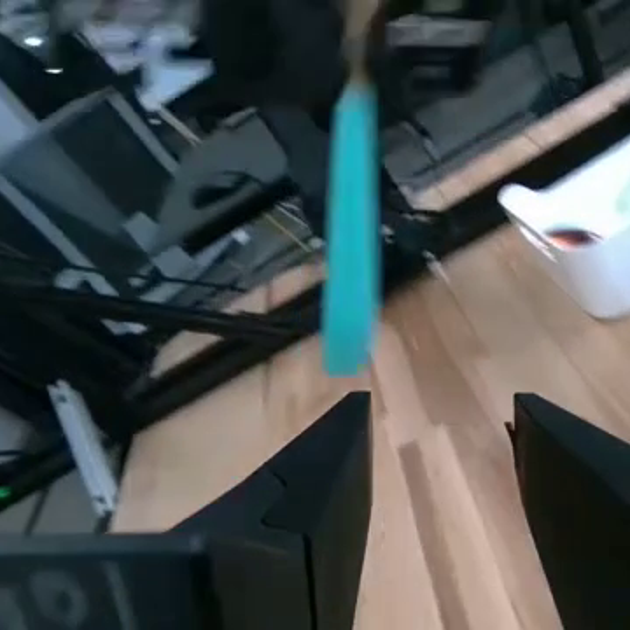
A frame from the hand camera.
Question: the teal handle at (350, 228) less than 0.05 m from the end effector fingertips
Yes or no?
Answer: No.

